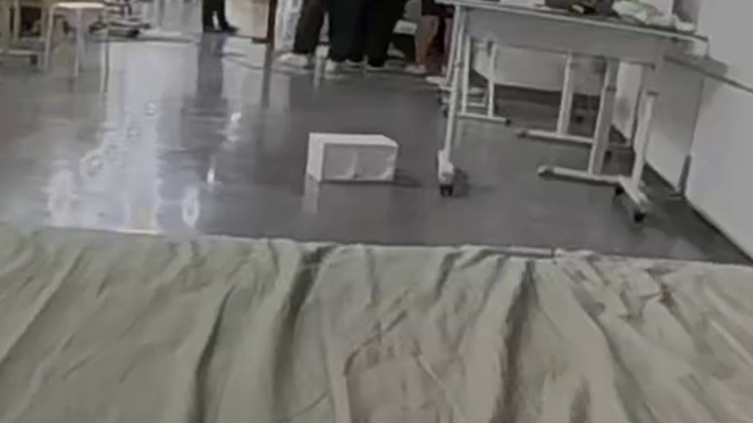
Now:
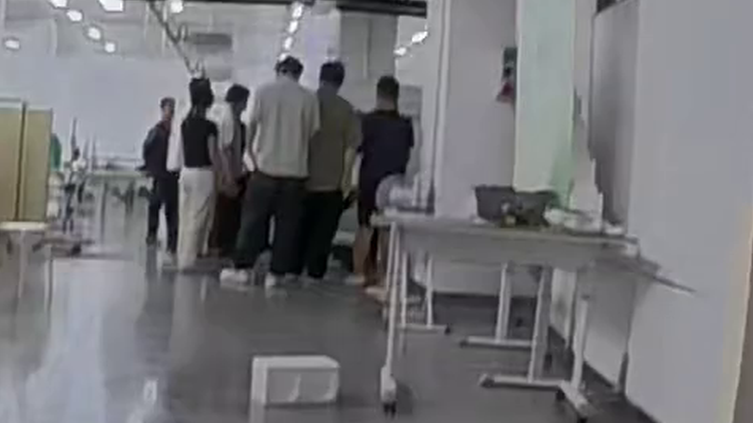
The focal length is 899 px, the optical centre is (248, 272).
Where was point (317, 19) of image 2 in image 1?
out of view
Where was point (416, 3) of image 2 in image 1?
out of view
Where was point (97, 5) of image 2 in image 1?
out of view
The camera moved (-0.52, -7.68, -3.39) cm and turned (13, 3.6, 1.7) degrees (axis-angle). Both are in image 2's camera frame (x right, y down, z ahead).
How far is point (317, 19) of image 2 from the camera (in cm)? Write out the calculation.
Same point in image 1: out of view, so can't triangulate
Depth by eye: about 765.4 cm
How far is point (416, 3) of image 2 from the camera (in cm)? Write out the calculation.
Same point in image 1: out of view, so can't triangulate
Depth by eye: about 738.5 cm
